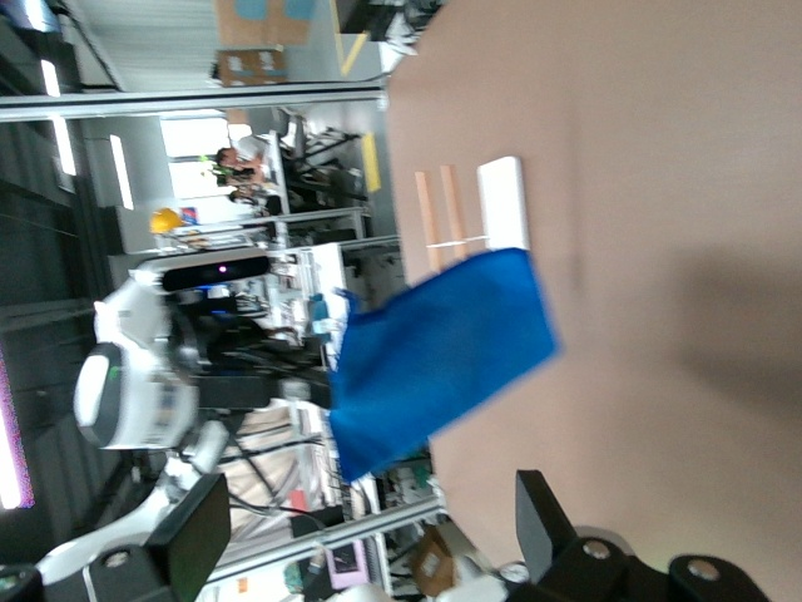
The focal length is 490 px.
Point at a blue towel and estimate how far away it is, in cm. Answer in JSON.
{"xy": [424, 358], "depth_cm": 35.4}
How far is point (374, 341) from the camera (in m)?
0.348
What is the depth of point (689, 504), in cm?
54.0
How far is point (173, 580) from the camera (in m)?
0.112
